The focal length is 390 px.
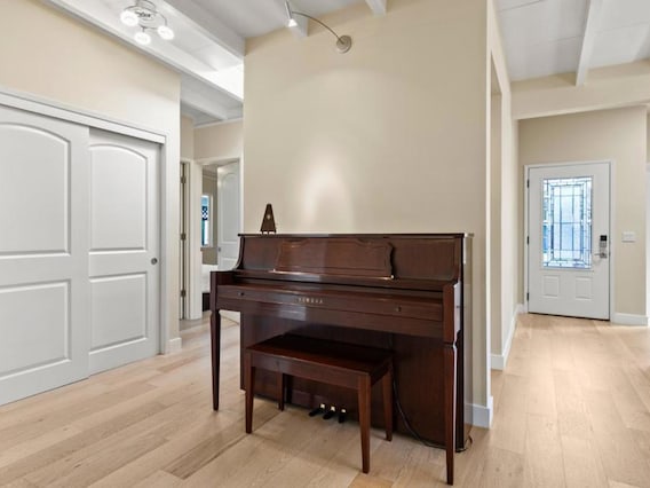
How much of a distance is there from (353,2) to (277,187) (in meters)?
1.37

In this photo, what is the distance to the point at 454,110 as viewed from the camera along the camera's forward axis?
93.9 inches

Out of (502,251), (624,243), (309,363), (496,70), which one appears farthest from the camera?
(624,243)

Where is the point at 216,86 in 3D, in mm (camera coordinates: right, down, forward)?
(-1100, -1597, 3937)

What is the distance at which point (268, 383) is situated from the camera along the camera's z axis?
8.70ft

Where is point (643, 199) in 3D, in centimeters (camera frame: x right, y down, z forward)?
(398, -55, 506)

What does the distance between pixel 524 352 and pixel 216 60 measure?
409 cm

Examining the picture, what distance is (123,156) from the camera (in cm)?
331

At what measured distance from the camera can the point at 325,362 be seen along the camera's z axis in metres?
2.02

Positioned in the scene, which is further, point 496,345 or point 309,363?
point 496,345

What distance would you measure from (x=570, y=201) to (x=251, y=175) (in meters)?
4.54

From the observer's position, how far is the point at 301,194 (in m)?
2.92

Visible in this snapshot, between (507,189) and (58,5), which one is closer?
(58,5)

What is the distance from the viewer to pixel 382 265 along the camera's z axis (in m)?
2.18

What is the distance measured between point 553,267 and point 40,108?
6023 millimetres

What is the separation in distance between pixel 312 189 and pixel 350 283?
932 mm

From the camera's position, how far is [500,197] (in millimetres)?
3309

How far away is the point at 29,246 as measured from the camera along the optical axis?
8.64 feet

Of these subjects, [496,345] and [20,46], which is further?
[496,345]

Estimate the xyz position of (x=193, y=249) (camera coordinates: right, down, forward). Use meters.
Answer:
(-1.74, 0.07, 5.14)

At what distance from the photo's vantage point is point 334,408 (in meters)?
2.42

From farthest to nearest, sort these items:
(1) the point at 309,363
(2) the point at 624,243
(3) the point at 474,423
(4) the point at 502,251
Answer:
1. (2) the point at 624,243
2. (4) the point at 502,251
3. (3) the point at 474,423
4. (1) the point at 309,363

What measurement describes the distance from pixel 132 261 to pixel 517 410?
10.5ft
